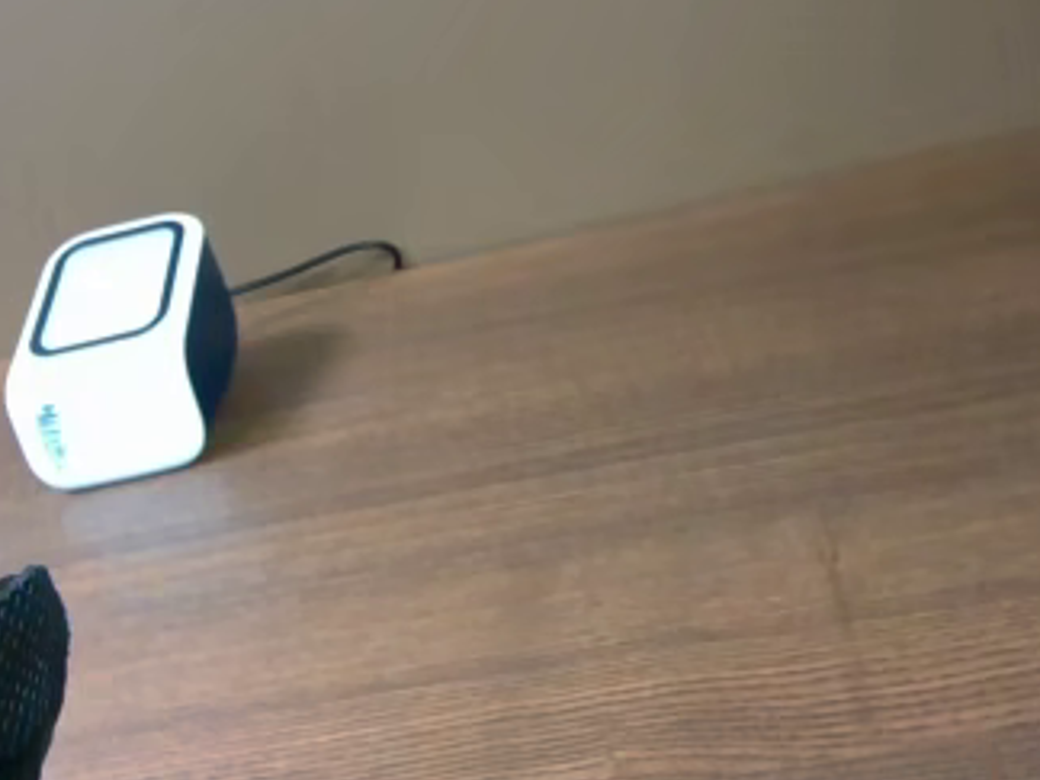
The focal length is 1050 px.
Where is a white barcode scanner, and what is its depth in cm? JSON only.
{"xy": [130, 341], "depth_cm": 48.6}
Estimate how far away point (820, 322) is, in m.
0.483
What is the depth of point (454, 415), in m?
0.483
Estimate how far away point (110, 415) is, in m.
0.482
